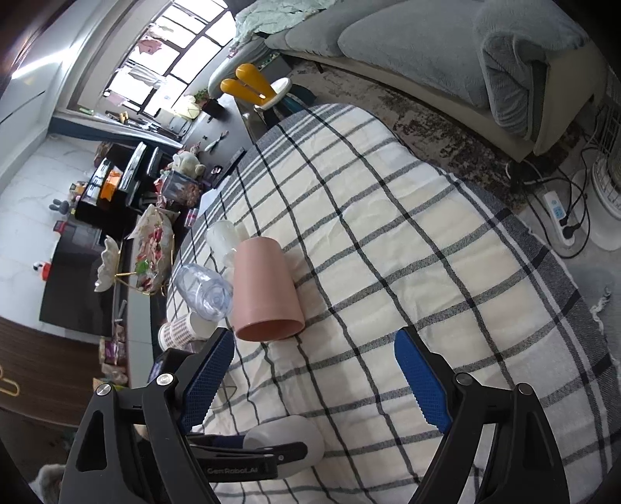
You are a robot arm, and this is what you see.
the pink cup at (x=266, y=305) actual length - 119 millimeters
width of the pink cup at (x=266, y=305) in scene - 65 millimeters
